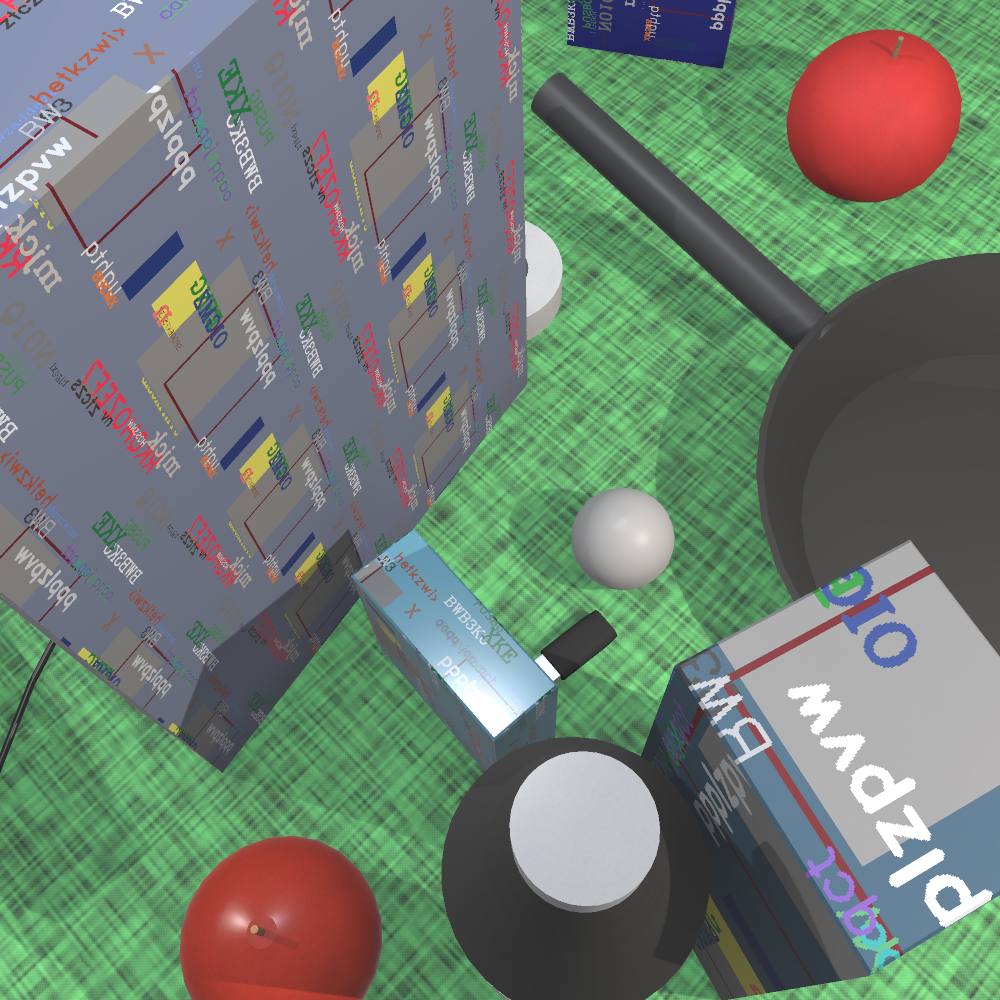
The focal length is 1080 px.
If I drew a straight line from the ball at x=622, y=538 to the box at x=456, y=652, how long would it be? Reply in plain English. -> Somewhere around 9.7 centimeters.
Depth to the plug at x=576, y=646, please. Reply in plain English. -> About 44.6 centimeters from the camera.
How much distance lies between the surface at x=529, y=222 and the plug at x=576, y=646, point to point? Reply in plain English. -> Roughly 21.5 centimeters.
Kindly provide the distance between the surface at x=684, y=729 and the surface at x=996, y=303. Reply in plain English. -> That's roughly 32.5 centimeters.
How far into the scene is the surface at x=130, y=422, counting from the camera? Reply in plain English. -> It's roughly 26.5 centimeters from the lens.
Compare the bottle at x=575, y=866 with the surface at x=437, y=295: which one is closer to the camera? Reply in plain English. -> The bottle at x=575, y=866 is in front.
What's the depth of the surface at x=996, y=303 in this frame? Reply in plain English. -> 49.3 centimeters from the camera.
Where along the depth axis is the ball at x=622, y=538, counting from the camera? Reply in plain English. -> About 43.2 centimeters.
